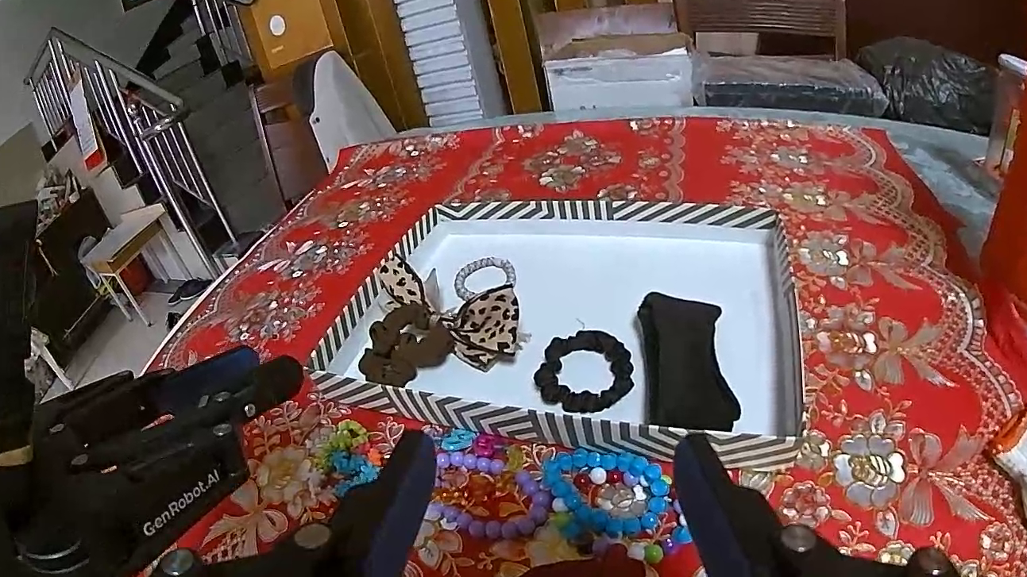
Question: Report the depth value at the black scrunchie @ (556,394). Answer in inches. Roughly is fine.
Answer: 12

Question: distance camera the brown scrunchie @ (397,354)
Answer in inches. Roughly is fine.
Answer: 13

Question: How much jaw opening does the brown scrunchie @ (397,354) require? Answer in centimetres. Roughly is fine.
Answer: 4

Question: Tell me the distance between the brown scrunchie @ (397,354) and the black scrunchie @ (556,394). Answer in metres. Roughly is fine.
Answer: 0.12

